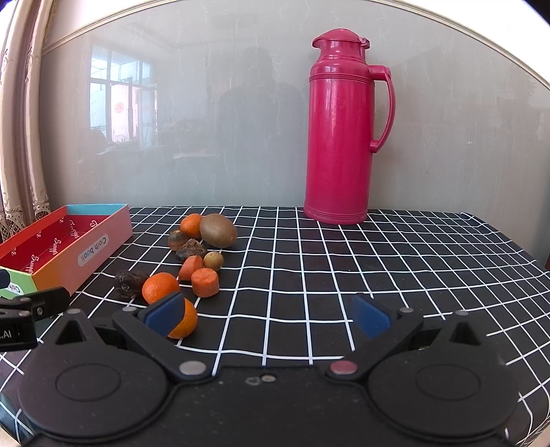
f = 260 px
Input: Suppose the dark brown fruit at x=191, y=249 stays put and the tall pink thermos jug is blown toward it. Would the tall pink thermos jug drift to the right in the photo?
Output: no
Input: Of the dark brown fruit at x=191, y=249 and the tall pink thermos jug, how many sit further left in the photo than the tall pink thermos jug: one or none?
Output: one
Input: If a crop mistakenly cut the part of the box at x=60, y=239 out of the photo, which half was removed, left or right?
Output: left
